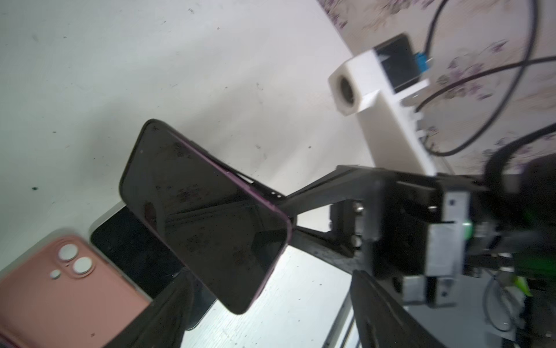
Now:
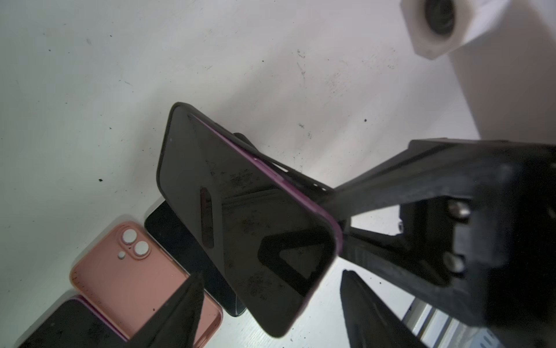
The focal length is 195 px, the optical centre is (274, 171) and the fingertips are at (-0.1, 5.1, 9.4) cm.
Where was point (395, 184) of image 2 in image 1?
[324, 192]
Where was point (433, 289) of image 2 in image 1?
[346, 260]
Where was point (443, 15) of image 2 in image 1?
[349, 93]
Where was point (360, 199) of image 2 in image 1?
[303, 203]
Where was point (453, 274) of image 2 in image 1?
[355, 248]
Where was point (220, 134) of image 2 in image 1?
[196, 150]
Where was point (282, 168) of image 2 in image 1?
[248, 180]
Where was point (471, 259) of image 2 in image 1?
[364, 237]
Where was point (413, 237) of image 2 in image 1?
[336, 230]
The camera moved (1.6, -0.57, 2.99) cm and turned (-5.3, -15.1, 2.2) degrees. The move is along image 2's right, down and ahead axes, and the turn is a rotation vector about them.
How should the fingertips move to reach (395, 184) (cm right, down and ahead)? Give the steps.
Match in image 1: (324, 192)
Lens distortion: small, but non-square pixels can throw off triangulation
Estimated depth ≈ 8.1 cm
Right of the camera = (x - centre x) × depth / focal length = (395 - 274) × 8.1 / 195 = 5.0 cm
Down from the camera = (y - centre y) × depth / focal length = (184 - 171) × 8.1 / 195 = 0.5 cm
From the fingertips = (right, down, depth) - fingertips = (5.0, 0.5, 8.1) - (-0.1, 5.1, 9.4) = (5.1, -4.6, -1.3) cm
Is that point where the fingertips would close? no
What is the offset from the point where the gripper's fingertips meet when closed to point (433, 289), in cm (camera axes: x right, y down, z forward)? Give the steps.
Match in image 1: (346, 260)
Lens distortion: small
With the camera's turn undone = (346, 260) rotated by (5.3, 15.1, -2.2) degrees = (411, 246)
Parallax in y = 246 - 289 = -43 px
Pixels from centre = 246 - 171 = 75 px
Depth = (focal length × move down - pixels from centre × move ahead) / parallax = (195 × (-0.57) - 75 × 2.99) / (-43) = (-111.15 - 224.25) / (-43) = -335.4 / (-43) = 7.8 cm
Right of the camera ≈ 6.4 cm
Down from the camera ≈ 4.4 cm
From the fingertips = (right, down, depth) - fingertips = (6.4, 4.4, 7.8) - (-0.1, 5.1, 9.4) = (6.5, -0.7, -1.6) cm
Is that point where the fingertips would close? no
